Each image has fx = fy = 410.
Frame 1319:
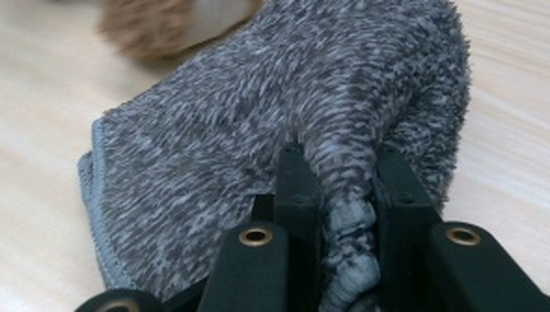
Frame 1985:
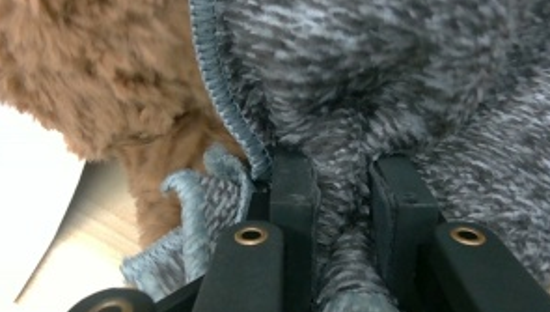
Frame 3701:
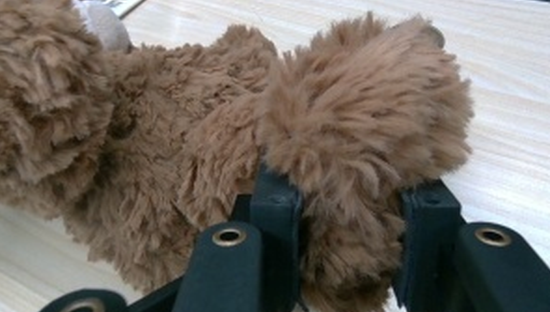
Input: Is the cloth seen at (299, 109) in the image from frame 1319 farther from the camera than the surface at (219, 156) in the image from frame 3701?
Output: no
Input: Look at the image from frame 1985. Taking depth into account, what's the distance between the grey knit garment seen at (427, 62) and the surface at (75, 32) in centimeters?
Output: 8.9 cm
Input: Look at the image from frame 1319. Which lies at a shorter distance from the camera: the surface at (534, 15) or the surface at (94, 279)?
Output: the surface at (94, 279)
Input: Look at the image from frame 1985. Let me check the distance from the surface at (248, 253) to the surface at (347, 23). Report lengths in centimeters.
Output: 6.0 cm
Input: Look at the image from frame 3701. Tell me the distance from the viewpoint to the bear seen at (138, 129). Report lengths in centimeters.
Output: 17.0 cm
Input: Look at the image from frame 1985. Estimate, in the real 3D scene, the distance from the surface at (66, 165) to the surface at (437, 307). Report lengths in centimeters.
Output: 14.2 cm
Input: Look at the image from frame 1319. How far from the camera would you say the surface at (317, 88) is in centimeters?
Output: 10.4 cm
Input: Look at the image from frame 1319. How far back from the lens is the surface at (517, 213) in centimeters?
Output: 16.0 cm
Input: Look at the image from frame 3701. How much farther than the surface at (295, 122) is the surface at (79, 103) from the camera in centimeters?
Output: 5.4 cm
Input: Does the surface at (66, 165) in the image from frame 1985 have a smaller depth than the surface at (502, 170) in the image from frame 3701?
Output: yes
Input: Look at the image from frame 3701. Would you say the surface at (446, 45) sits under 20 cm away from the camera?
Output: no
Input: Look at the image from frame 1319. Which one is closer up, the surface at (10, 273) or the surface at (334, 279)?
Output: the surface at (334, 279)
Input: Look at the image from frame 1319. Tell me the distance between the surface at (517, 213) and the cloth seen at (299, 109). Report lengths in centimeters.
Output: 11.3 cm
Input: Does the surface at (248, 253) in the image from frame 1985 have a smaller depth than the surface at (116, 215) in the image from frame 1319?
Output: yes
